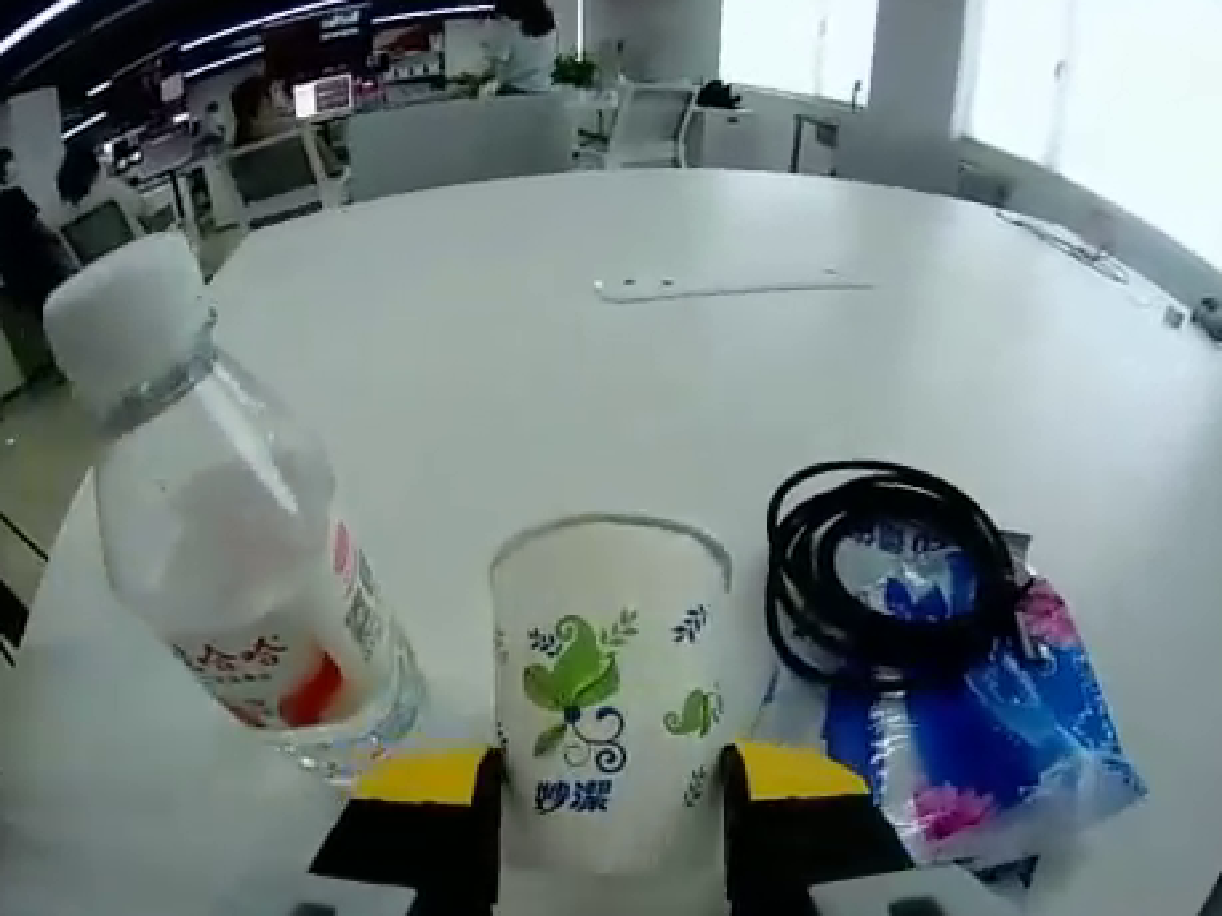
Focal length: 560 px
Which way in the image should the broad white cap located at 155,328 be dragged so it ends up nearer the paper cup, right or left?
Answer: Right
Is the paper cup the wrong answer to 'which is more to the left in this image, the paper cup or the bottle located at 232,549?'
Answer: Yes
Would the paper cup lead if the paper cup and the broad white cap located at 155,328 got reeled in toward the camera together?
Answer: No
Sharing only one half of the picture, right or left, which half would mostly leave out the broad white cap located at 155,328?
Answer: Right
